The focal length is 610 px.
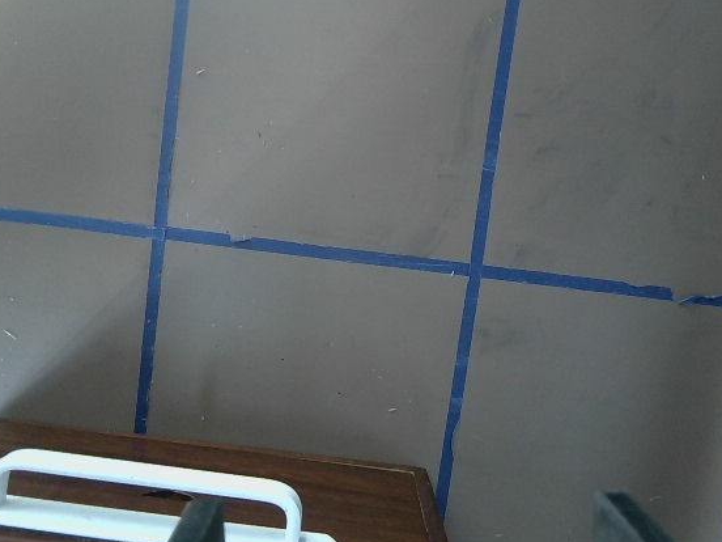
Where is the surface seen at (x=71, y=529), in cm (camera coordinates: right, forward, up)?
(-14.7, 30.4, -13.1)

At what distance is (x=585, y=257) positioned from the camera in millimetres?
461

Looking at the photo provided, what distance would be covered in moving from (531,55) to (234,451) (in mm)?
367

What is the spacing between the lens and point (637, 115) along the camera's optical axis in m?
0.454

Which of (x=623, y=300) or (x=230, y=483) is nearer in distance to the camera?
(x=230, y=483)

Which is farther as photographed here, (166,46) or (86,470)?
(166,46)

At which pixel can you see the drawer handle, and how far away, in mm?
[137,473], 306 mm

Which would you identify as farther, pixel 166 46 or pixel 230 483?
pixel 166 46

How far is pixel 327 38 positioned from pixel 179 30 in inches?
4.29

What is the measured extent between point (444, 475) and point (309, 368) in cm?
13.5

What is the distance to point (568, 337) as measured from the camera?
465 mm

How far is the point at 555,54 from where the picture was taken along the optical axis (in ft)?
1.480

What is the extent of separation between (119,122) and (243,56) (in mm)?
105

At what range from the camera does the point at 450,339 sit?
466 millimetres

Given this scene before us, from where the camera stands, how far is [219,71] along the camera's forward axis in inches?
17.84

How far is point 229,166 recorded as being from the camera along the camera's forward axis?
0.458 m

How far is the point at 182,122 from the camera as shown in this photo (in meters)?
0.456

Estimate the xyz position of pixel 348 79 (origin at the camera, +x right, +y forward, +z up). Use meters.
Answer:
(-0.009, 0.453, 0.142)
